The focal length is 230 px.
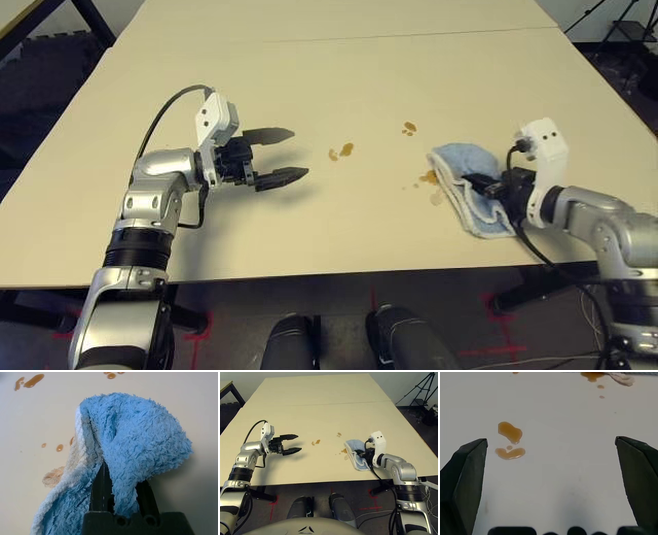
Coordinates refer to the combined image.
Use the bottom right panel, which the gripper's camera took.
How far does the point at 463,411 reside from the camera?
0.847 feet

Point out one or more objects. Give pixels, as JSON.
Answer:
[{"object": "water", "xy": [594, 375]}]

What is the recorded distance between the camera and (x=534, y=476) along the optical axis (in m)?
0.205

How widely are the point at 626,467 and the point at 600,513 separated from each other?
0.272ft

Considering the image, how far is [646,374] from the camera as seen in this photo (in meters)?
0.324

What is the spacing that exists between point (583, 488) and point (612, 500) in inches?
1.01

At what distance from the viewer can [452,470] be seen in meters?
0.085

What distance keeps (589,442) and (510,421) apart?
0.295ft

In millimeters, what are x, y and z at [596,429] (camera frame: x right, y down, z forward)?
(51, -26, 247)

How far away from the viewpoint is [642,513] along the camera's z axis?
9.6 centimetres

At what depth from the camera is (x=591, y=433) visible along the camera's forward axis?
0.243 metres

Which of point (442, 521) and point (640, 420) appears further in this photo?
point (640, 420)

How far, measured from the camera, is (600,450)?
0.750ft

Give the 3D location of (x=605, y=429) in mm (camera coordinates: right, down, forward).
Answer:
(61, -26, 248)

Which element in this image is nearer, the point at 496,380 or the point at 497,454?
the point at 497,454

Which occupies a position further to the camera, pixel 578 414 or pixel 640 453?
pixel 578 414

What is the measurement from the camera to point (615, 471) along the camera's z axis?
21.2 cm

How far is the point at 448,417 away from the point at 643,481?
224 mm
